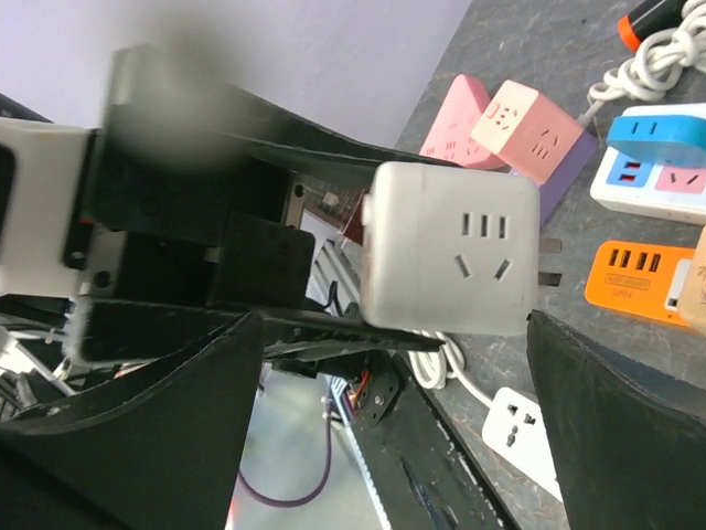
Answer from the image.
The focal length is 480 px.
Which way along the image's horizontal axis does the orange socket block seen at (637, 269) need to go to meet the pink cube seen at (530, 133)? Reply with left or right. Return JSON.
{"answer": "left"}
When the white socket block seen at (448, 215) is moved to the pink cube seen at (530, 133), is the motion up or down in the image? Return JSON.
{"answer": "up"}
To get the orange socket block seen at (637, 269) onto the pink cube seen at (530, 133), is the required image direction down or up? Return JSON.
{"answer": "up"}
In the wrist camera image, does the orange socket block seen at (637, 269) need to be moved right or left to be at the white socket block seen at (448, 215)? Return JSON.
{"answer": "left"}
How should the orange socket block seen at (637, 269) be displaced, using the camera's left/right, up/down and forward/back directions, so that it sits where the purple socket block seen at (552, 190) is? Use inches. Roughly is fine. Positive means right and up and forward. Return JSON.
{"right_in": -1, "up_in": 3, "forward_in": 4}
In comparison to the pink cube seen at (530, 133), how is the white socket block seen at (448, 215) placed relative to the camera: closer or farther? Return JSON.
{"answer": "closer"}
Given a 7 inches finger opening, is the pink cube seen at (530, 133) narrow enough? Return JSON.
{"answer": true}
